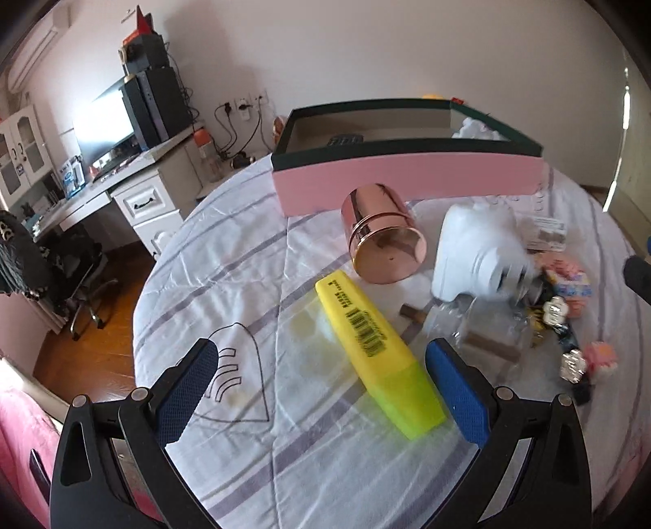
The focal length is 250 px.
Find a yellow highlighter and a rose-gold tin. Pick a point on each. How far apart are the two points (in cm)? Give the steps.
Yellow highlighter: at (385, 364), depth ≈ 10.0 cm
Rose-gold tin: at (387, 248), depth ≈ 13.7 cm
Gap across the image ≈ 5.3 cm
Depth gap = 13.7 - 10.0 = 3.7 cm
Distance = √(gap across the image² + depth gap²) = √(5.3² + 3.7²) = 6.5 cm
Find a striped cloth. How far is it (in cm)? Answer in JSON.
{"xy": [285, 441], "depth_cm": 9.3}
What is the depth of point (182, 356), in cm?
13.3
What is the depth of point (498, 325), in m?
0.113
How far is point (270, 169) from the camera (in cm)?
30.7
